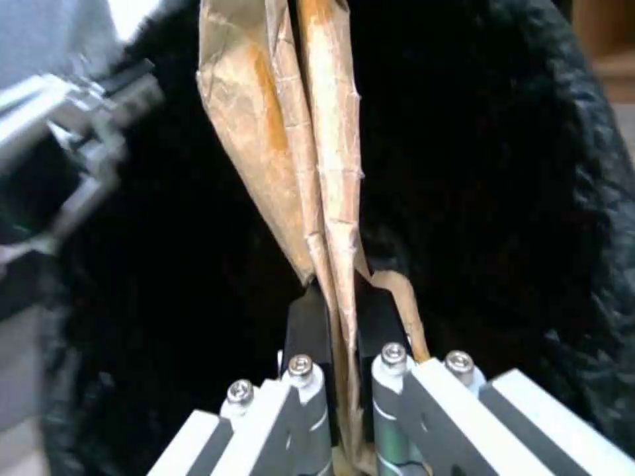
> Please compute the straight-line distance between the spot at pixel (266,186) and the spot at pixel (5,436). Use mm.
831 mm
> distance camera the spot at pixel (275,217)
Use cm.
11.9 cm
